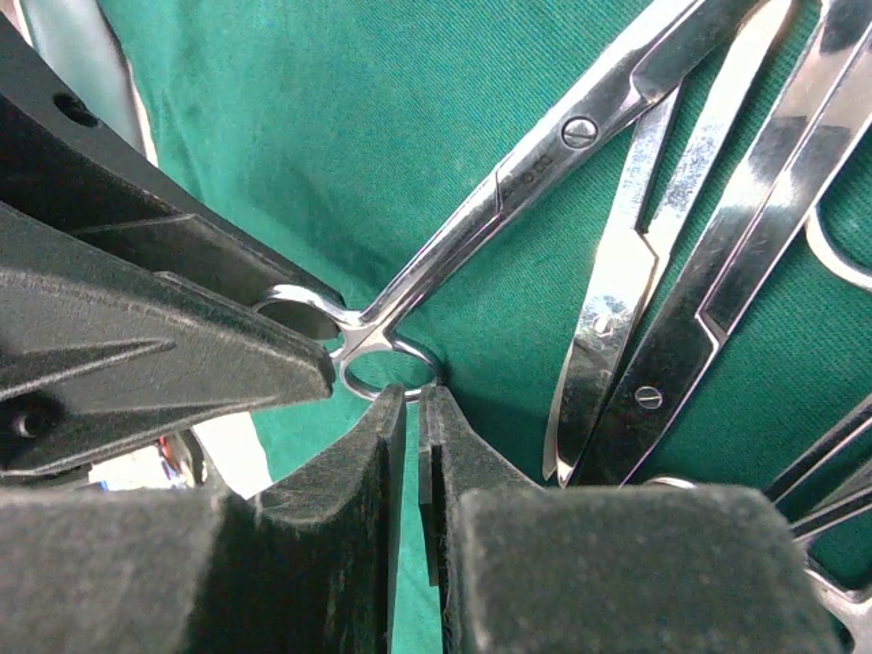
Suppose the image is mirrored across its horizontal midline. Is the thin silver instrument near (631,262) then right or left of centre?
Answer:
right
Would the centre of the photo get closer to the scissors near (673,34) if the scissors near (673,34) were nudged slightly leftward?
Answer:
yes
